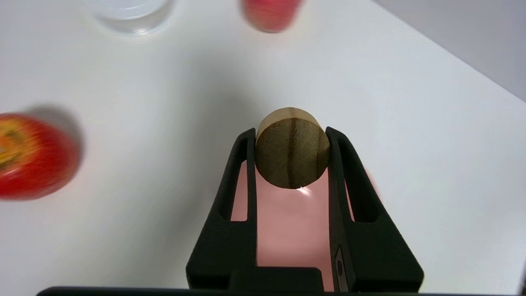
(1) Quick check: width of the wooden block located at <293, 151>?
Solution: ~3.0 centimeters
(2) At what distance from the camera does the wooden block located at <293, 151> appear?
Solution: ~10.7 centimeters
